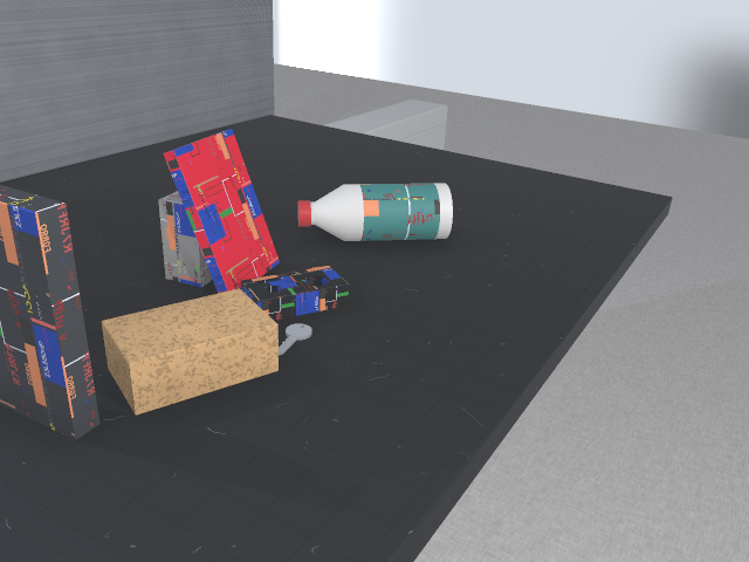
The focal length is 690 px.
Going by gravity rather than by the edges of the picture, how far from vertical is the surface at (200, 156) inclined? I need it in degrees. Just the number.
21

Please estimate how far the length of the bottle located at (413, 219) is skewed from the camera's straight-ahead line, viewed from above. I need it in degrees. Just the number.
78

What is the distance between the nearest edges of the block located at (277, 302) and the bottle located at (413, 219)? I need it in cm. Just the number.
9.4

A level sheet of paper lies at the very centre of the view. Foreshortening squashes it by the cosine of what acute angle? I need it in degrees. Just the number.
64

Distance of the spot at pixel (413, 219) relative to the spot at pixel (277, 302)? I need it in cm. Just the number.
22.5

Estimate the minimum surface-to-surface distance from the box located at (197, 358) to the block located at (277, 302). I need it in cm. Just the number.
2.1

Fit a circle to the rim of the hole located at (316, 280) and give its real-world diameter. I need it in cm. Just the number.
2.3

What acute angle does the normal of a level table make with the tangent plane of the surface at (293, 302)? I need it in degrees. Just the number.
0

